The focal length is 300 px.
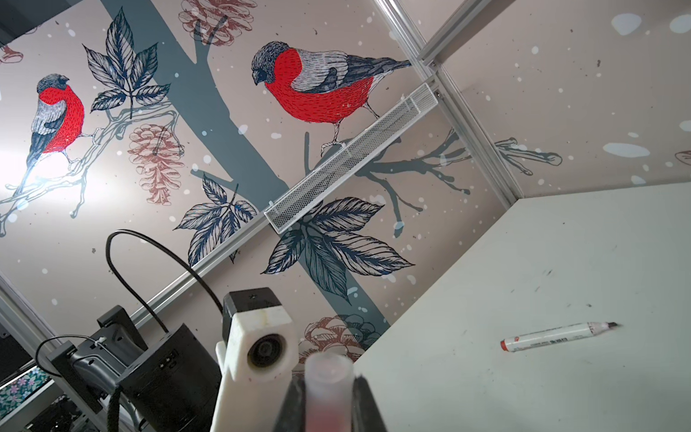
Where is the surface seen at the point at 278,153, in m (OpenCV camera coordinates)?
(-0.160, -0.137, 0.710)

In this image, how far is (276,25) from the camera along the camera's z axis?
2.348 ft

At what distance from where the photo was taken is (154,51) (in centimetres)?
64.6

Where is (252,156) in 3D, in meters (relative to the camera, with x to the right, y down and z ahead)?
(-0.217, -0.128, 0.694)

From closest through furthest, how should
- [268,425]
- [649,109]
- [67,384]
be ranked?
[268,425], [67,384], [649,109]

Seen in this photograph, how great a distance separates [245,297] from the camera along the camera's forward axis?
17.5cm

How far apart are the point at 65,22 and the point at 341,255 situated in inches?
29.60

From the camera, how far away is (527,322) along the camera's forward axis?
46.2cm

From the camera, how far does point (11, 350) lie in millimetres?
641

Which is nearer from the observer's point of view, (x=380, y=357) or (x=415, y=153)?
(x=380, y=357)

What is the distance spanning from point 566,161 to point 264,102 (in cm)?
67.7

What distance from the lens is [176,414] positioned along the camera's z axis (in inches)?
8.10

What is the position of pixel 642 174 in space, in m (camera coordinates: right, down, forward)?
(0.527, -0.069, 0.572)

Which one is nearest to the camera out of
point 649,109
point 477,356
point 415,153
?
point 477,356

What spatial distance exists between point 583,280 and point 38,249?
0.975 metres

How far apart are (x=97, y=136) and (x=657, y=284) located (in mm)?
958

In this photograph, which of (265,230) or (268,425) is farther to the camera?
(265,230)

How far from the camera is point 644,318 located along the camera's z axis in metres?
0.364

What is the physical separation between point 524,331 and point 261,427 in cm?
41.7

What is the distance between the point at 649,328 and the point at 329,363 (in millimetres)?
435

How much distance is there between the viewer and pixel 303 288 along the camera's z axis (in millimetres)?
712

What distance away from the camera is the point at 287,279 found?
2.308 ft

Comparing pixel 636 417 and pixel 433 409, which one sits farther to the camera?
pixel 433 409
